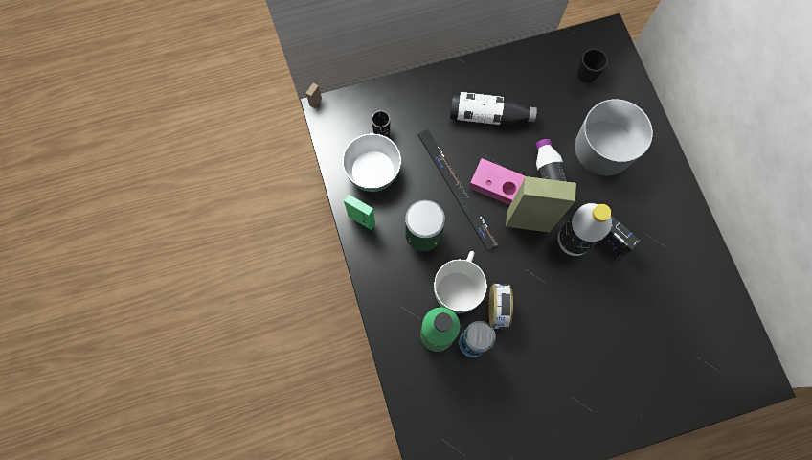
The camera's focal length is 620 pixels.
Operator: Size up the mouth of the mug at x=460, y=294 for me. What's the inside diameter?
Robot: 9.4 cm
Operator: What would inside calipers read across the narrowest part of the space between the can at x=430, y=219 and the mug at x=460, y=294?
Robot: 5.2 cm
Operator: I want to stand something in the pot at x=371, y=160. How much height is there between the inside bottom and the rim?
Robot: 5.4 cm
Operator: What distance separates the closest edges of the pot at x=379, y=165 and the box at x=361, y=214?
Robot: 3.7 cm
